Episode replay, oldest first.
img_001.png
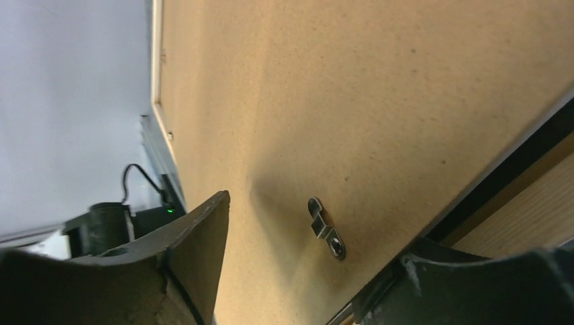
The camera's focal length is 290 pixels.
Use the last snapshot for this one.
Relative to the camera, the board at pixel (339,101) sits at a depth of 0.12 m.
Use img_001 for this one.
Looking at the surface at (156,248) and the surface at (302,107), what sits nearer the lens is the surface at (156,248).
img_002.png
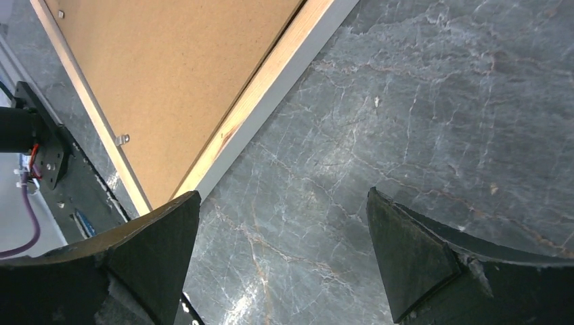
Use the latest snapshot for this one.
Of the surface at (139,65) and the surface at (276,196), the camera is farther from the surface at (139,65).
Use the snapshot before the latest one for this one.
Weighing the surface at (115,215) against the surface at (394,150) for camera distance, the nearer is the surface at (394,150).
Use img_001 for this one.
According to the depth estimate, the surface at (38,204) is 0.67 m from the camera.
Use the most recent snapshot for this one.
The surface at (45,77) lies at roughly 0.42 m from the camera.
